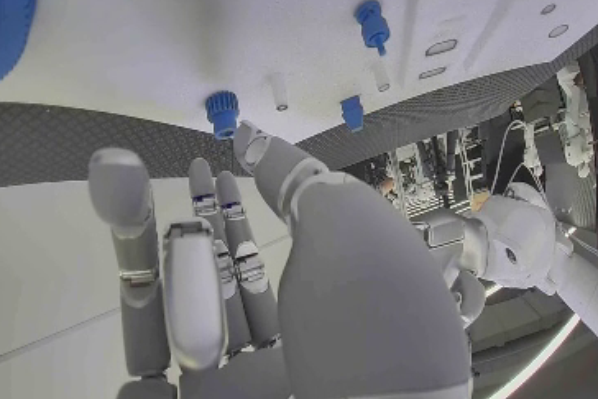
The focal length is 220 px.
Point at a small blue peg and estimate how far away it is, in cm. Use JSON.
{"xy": [222, 112], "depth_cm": 13.7}
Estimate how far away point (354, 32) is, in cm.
11.0
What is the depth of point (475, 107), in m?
0.319
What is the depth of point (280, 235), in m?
1.422
